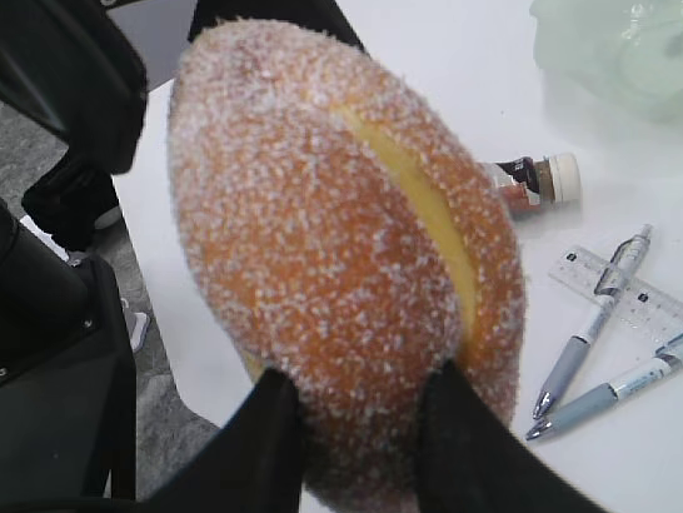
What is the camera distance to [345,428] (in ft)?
0.328

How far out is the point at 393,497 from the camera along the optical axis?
0.110 meters

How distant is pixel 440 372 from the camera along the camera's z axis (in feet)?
0.346

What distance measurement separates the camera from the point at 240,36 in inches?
4.57

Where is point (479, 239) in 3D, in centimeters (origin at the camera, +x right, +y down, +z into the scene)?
(2.4, -0.3, 10.5)

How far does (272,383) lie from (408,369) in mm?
23

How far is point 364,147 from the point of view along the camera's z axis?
10.3cm

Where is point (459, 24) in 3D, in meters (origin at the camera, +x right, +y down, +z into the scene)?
(0.118, -0.232, 0.607)

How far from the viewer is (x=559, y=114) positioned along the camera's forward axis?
49.3cm

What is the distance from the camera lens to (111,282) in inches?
20.52

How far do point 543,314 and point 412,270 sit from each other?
12.79 inches

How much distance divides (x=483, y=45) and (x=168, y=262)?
0.356 metres

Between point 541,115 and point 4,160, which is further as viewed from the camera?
point 4,160

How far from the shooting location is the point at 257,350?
0.103 meters

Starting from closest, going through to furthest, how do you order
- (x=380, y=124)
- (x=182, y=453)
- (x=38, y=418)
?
(x=380, y=124)
(x=38, y=418)
(x=182, y=453)

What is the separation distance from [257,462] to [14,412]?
46.3 cm

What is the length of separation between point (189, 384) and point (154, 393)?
1.064m

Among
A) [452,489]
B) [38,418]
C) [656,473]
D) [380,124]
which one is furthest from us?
[38,418]

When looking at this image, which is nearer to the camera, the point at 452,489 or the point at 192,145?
the point at 452,489

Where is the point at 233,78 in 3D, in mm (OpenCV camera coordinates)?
(-19, -32, 111)

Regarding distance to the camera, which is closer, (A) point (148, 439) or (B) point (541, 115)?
(B) point (541, 115)

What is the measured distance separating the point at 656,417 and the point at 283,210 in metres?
0.319

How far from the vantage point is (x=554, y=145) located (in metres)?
0.477
